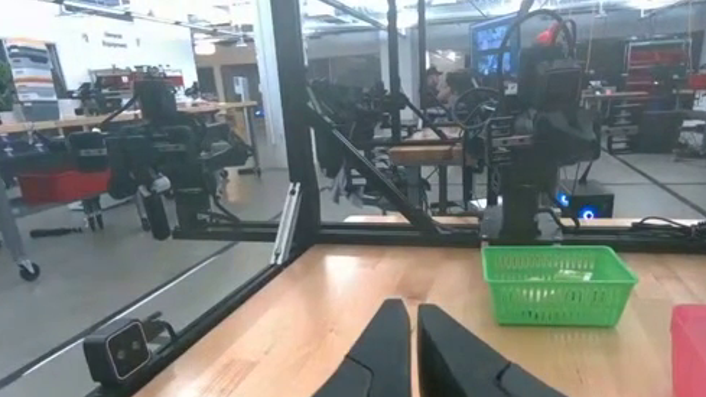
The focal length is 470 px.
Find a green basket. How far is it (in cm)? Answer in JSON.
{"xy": [559, 285], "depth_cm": 47.5}
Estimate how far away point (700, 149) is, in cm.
423.1
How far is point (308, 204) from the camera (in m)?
0.802
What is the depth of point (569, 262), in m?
0.569
